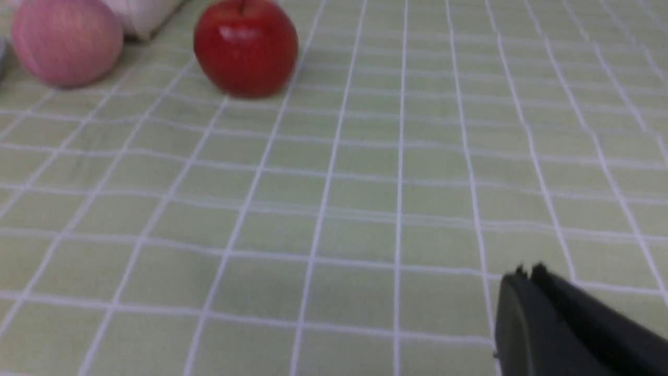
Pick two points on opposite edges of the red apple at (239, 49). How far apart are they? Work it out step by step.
Actual size ~ 7.9 cm
Opposite edges: (193, 49), (298, 49)
Size in pixels = 298 - 193 = 105 px
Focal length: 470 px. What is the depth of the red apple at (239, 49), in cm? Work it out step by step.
Depth = focal length * actual size / size in pixels = 470 * 7.9 / 105 = 35.4 cm
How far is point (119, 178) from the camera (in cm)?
31.0
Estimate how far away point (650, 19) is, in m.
0.523
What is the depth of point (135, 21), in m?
0.427
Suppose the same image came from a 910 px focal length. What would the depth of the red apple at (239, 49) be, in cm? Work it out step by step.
Depth = focal length * actual size / size in pixels = 910 * 7.9 / 105 = 68.5 cm
